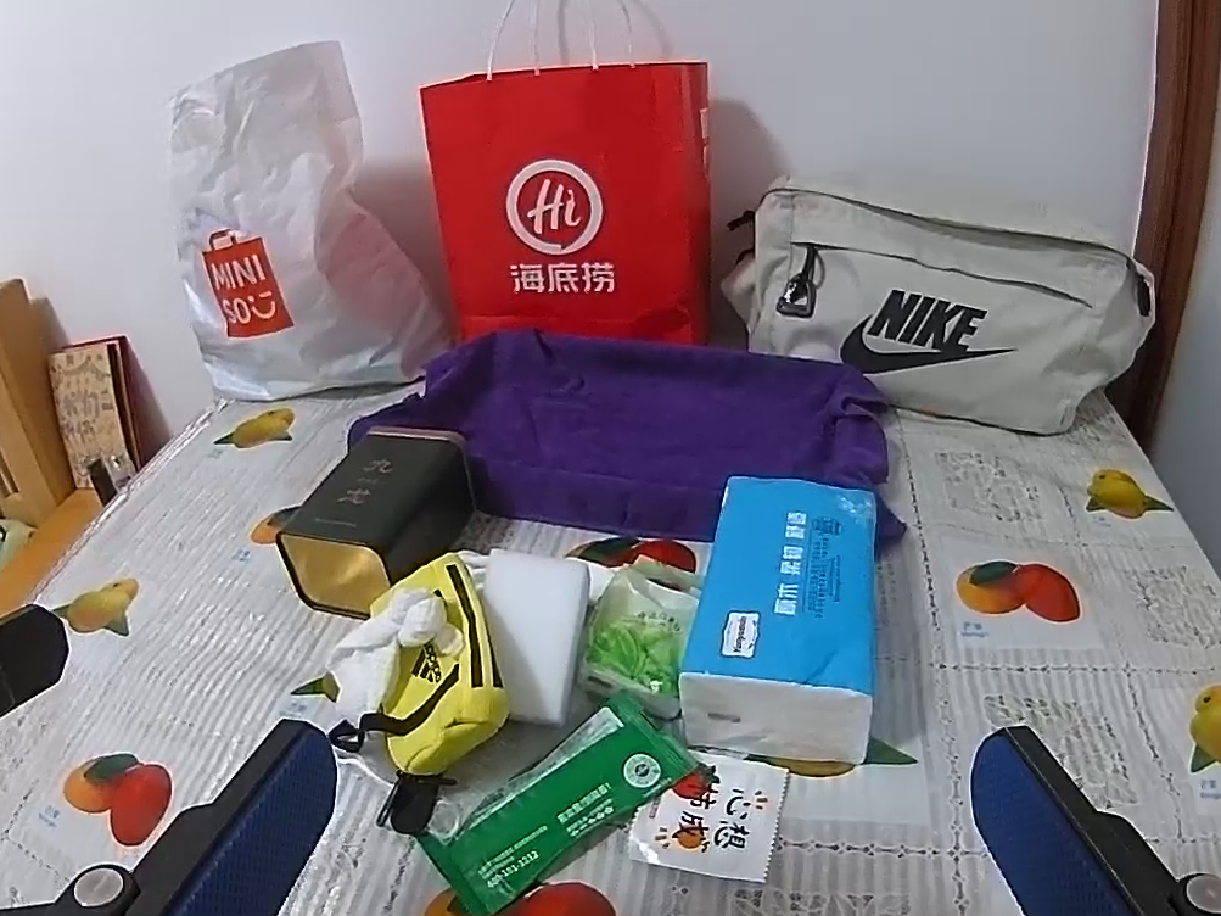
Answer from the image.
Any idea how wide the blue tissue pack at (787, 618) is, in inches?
3.4 inches wide.
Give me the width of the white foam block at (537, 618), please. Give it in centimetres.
Somewhere near 4.5 centimetres.
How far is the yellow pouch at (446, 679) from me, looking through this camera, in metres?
The yellow pouch at (446, 679) sits about 0.334 metres away.
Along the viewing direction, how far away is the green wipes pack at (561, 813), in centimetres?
Around 31.7 centimetres.
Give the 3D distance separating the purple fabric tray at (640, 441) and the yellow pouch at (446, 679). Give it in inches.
Approximately 11.4 inches.
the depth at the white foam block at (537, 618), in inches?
Approximately 14.0 inches.
